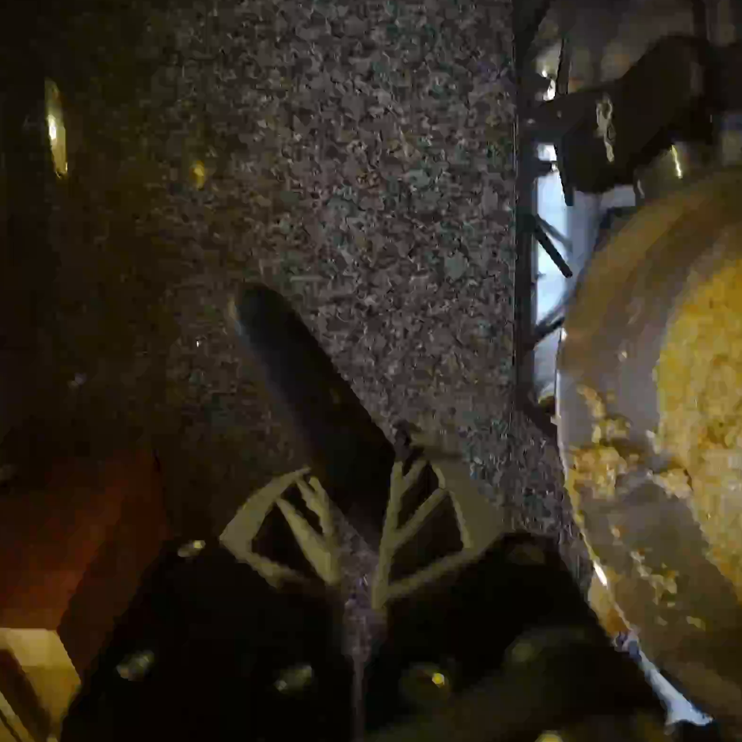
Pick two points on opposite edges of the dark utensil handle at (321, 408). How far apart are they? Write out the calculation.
Actual size ≈ 1.7 cm
Edges: (291, 428), (351, 390)
Size in pixels = √((351 - 291)² + (428 - 390)²) = 71 px
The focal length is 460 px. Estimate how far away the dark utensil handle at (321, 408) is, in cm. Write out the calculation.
Distance = focal length × actual size / size in pixels = 460 × 1.7 / 71 = 11.0 cm
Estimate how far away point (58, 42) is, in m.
0.420
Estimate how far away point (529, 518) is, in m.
0.573
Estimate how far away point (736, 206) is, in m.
0.168
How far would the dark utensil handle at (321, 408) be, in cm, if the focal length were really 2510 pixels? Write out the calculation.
Distance = focal length × actual size / size in pixels = 2510 × 1.7 / 71 = 60.1 cm
